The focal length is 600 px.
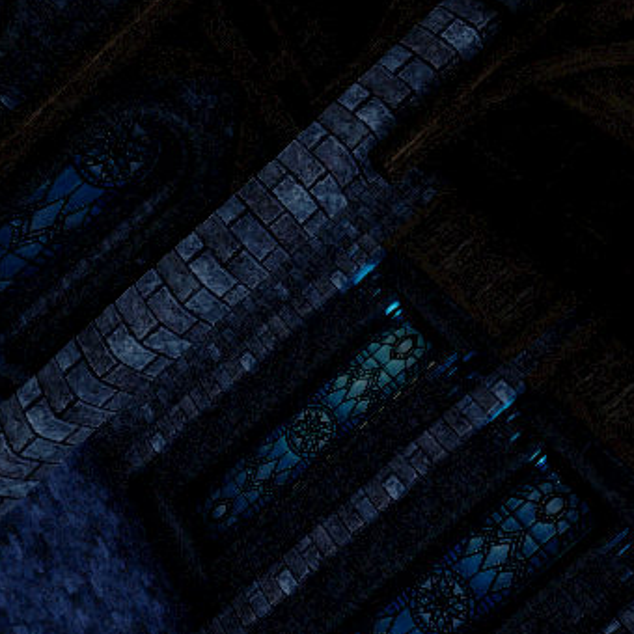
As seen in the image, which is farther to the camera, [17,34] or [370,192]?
[370,192]

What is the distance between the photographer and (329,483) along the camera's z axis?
28.3 ft

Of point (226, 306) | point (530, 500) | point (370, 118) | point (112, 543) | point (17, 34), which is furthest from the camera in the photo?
point (112, 543)

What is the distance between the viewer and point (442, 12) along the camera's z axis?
4331 millimetres

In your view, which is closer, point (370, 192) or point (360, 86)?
point (360, 86)

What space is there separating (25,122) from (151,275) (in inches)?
116

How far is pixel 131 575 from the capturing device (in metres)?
8.25

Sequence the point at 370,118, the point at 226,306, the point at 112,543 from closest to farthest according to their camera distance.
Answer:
1. the point at 370,118
2. the point at 226,306
3. the point at 112,543

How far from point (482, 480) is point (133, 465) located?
541 cm

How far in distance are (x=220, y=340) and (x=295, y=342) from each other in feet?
4.18

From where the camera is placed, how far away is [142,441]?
968cm

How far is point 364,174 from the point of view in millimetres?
4473

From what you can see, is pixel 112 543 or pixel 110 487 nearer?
pixel 112 543

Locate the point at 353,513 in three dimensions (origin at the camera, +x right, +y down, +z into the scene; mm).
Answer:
(493, 2668, 8073)

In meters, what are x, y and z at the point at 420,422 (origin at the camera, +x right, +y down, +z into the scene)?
(1.47, 1.50, 8.45)

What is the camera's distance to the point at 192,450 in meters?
9.61

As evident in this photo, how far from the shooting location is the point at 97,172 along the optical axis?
796 centimetres

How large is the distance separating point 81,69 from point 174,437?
18.4 feet

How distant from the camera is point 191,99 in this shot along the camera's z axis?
7.56 m

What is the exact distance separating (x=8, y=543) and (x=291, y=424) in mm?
4143

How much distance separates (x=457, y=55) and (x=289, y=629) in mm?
7373

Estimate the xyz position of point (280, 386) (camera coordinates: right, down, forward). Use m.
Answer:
(-0.57, 1.11, 9.43)

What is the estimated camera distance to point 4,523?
703 cm
